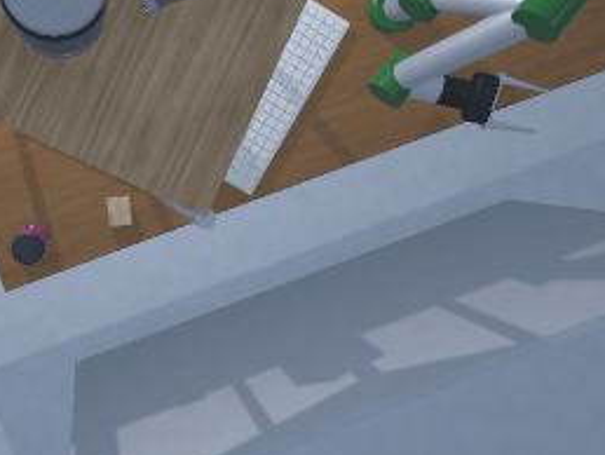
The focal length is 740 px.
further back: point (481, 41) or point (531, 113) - Point (531, 113).
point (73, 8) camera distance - 50 cm.
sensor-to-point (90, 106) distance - 63 cm.
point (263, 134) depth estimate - 132 cm.
